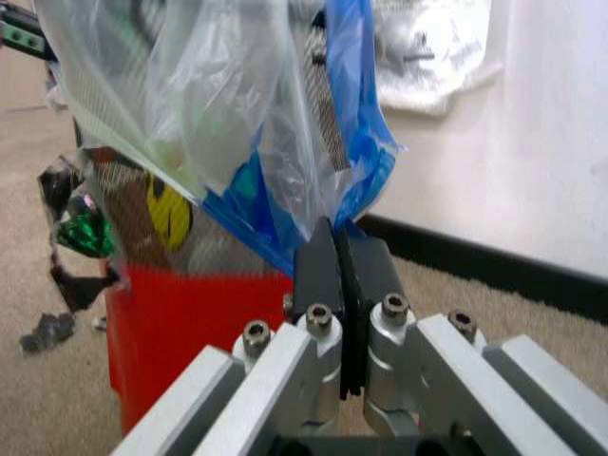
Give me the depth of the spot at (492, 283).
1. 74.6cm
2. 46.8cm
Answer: 2
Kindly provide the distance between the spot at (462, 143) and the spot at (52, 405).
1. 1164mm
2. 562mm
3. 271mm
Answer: 2
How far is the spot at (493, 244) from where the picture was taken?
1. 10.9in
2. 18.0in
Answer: 2
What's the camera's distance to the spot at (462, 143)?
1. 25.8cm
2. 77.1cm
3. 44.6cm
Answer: 3
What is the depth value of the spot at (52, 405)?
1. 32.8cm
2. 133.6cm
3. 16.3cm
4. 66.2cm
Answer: 1
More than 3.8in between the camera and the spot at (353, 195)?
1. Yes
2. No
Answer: 1
